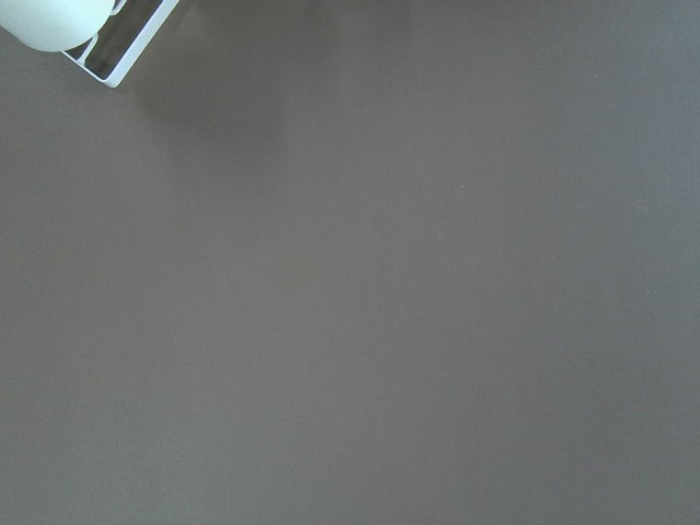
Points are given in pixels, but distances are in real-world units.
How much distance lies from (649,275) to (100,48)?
0.434 metres

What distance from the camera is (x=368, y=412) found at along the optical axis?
38.1 centimetres

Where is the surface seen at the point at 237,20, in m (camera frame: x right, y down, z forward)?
(-0.083, -0.181, 0.374)

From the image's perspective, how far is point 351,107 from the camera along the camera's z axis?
0.373 m

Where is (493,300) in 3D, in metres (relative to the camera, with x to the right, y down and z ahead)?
(0.105, 0.026, 0.374)

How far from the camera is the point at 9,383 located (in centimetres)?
39.1

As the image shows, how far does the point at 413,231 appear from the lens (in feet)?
1.229

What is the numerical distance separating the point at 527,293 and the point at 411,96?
0.167 meters

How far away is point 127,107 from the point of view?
0.380m

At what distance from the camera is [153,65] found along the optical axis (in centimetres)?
37.8

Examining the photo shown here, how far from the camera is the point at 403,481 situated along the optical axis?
38.2 centimetres

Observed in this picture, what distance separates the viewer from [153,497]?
390mm

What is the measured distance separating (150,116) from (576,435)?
0.396 metres

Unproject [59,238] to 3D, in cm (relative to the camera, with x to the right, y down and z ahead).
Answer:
(-22.1, -2.0, 38.6)

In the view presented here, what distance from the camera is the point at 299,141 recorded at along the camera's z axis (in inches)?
14.79

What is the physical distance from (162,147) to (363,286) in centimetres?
18.2

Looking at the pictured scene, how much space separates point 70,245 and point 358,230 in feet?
0.717

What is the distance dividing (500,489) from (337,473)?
0.401 ft
